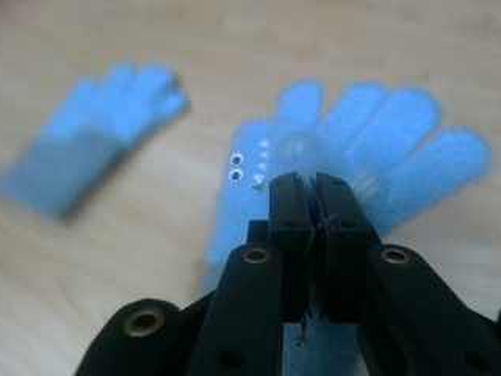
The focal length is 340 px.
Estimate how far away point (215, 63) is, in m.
0.258
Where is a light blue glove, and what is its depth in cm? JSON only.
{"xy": [115, 110], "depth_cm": 22.7}
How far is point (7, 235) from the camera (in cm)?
20.2
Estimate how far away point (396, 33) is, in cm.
25.7
